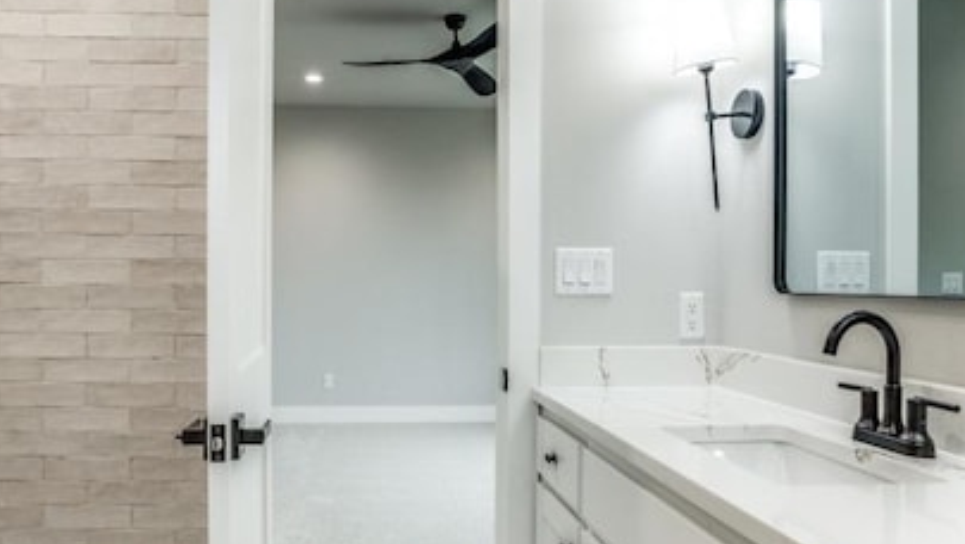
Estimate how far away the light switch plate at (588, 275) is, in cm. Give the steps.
Edge pixels: (554, 271), (614, 271)
Physical size ~ 15.9 cm
Apparent size = 614 - 554 = 60 px
Focal length ~ 720 px
Distance = focal length * physical size / apparent size = 720 * 15.9 / 60 = 190.8 cm
